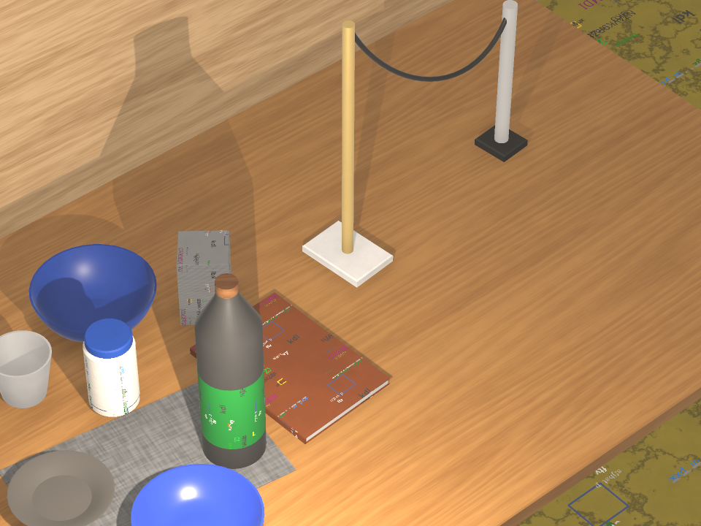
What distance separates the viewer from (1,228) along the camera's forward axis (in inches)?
136.80

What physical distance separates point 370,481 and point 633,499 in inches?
40.51

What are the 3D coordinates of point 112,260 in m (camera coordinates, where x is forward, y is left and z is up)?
(3.233, 0.347, 0.004)

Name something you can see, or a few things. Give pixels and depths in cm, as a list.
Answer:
- bottle [231,378]: 287.5 cm
- box [199,269]: 312.1 cm

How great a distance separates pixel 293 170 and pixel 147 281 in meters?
0.360

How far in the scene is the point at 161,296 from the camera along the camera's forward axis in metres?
3.241

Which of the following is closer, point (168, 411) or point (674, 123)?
point (168, 411)

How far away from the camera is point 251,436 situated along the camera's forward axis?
296.6 centimetres

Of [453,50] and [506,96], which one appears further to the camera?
[453,50]

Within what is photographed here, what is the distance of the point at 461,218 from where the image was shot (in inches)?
132.47

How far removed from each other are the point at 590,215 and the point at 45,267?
82.8cm

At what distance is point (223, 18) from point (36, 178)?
39.8 centimetres

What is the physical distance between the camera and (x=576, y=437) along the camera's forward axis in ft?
9.986

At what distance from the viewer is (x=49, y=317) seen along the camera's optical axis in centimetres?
317.7

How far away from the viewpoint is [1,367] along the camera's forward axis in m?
3.088

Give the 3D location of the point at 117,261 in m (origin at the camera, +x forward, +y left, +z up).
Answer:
(3.232, 0.341, 0.002)

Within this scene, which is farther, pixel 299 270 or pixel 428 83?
pixel 428 83

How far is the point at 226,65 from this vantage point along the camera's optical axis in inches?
142.71
